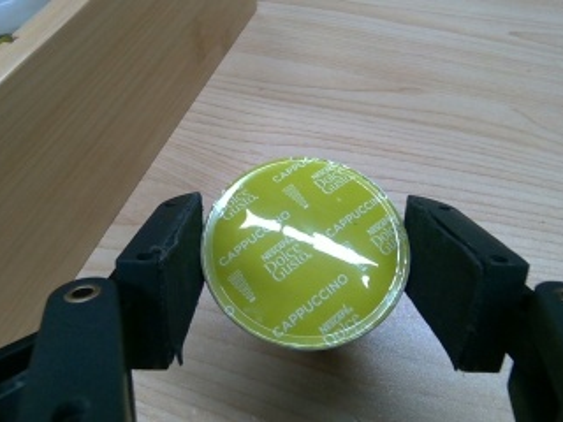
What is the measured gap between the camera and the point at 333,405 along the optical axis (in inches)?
4.83

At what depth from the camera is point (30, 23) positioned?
4.38 inches

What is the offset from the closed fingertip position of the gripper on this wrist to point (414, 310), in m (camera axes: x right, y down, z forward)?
(0.042, 0.027, 0.025)

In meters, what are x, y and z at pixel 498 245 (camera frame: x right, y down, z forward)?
(0.042, 0.007, 0.075)

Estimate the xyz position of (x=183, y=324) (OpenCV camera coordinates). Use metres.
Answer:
(-0.020, 0.023, 0.078)

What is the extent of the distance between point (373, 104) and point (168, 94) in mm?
100

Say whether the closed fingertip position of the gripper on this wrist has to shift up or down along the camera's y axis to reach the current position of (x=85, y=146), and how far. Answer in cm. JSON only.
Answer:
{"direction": "up", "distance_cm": 3.2}

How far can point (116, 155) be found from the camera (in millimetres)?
151

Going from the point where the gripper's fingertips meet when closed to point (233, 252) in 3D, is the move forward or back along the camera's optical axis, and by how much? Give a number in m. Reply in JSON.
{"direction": "back", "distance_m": 0.025}

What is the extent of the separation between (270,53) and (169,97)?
0.071m

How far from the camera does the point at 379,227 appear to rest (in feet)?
0.295

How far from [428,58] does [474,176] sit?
0.262ft

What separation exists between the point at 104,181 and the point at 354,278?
0.111 metres

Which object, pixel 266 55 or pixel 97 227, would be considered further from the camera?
pixel 266 55

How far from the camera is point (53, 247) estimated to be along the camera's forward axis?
133mm

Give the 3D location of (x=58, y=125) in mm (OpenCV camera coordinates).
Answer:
(-72, -28, 121)

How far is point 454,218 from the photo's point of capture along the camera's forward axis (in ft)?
0.279

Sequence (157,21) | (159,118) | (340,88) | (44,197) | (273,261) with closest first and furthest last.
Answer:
(273,261) < (44,197) < (157,21) < (159,118) < (340,88)

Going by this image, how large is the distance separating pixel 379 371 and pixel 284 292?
0.218 ft

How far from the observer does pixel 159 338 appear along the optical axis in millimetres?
68

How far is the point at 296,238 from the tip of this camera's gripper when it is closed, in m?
0.025

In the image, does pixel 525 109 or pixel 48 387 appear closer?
pixel 48 387

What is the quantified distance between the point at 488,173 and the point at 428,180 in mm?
27

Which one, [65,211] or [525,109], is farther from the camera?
[525,109]

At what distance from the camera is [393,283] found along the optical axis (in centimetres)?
8.4

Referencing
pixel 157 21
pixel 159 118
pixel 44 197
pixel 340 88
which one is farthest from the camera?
pixel 340 88

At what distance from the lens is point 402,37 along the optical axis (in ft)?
0.718
